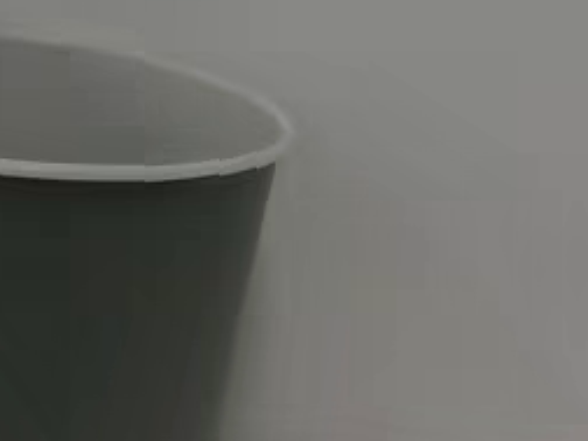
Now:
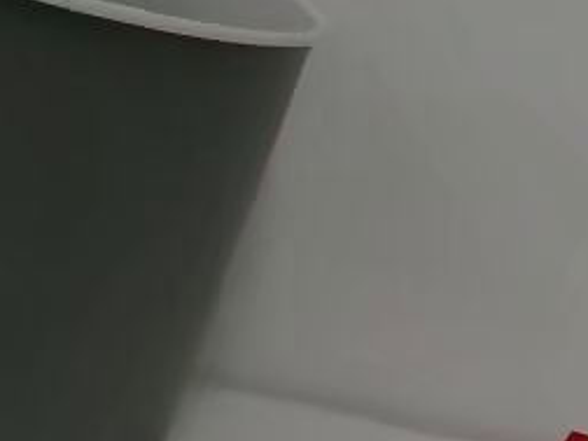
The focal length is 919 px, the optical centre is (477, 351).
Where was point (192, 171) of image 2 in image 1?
[185, 295]
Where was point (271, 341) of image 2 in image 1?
[285, 417]
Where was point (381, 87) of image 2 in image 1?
[357, 168]
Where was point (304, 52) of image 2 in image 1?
[272, 167]
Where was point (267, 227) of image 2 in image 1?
[266, 312]
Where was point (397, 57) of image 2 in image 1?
[369, 139]
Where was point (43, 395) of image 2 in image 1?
out of view
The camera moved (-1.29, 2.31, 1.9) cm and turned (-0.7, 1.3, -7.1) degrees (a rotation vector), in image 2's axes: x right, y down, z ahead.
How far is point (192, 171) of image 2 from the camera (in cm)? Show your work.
In image 1: (185, 295)
Lens distortion: small
With the camera's turn undone = (185, 295) rotated by (0.7, -1.3, 7.1) degrees = (172, 246)
Parallax in y = 246 - 171 = 75 px
Pixels from centre = 246 - 351 = -105 px
Depth = (focal length × move down - pixels from centre × move ahead) / parallax = (919 × 2.31 - (-105) × 1.9) / 75 = (2122.89 - (-199.5)) / 75 = 2322.39 / 75 = 31.0 cm
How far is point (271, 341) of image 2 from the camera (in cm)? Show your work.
In image 1: (285, 417)
Lens distortion: small
With the camera's turn undone = (285, 417) rotated by (0.7, -1.3, 7.1) degrees = (257, 380)
Parallax in y = 380 - 341 = 39 px
Pixels from centre = 380 - 351 = 29 px
Depth = (focal length × move down - pixels from centre × move ahead) / parallax = (919 × 2.31 - 29 × 1.9) / 39 = (2122.89 - 55.1) / 39 = 2067.79 / 39 = 53.0 cm
